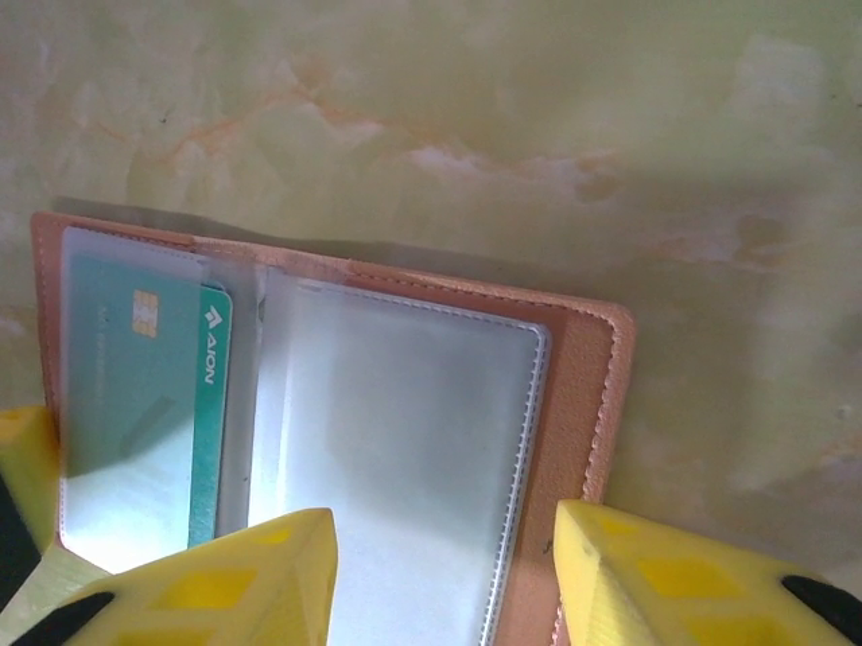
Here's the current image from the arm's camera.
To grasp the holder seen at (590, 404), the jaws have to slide right.
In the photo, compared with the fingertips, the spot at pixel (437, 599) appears lower.
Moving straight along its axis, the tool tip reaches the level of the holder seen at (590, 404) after 17 mm.
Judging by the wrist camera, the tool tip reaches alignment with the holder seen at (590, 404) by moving up.
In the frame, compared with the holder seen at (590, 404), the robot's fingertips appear lower.
